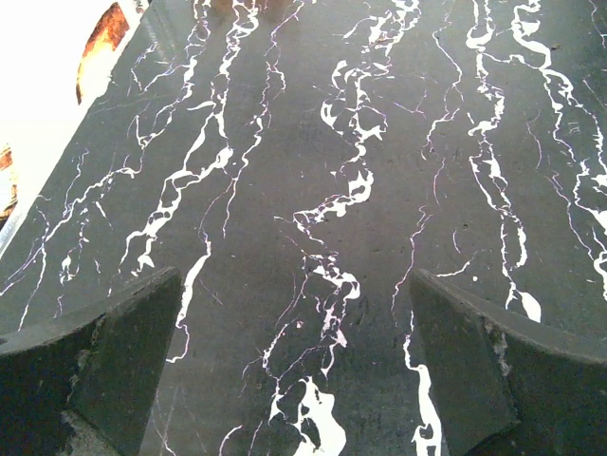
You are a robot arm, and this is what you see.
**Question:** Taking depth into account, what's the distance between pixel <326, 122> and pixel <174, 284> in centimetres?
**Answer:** Roughly 19.4 cm.

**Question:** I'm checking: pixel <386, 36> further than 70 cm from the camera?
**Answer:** No.

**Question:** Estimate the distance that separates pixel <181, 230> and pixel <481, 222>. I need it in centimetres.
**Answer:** Roughly 19.7 cm.

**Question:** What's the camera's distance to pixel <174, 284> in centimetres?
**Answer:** Roughly 14.4 cm.

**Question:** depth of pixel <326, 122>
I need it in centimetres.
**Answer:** Roughly 29.1 cm.

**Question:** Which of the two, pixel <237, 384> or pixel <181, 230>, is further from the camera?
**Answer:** Pixel <181, 230>.

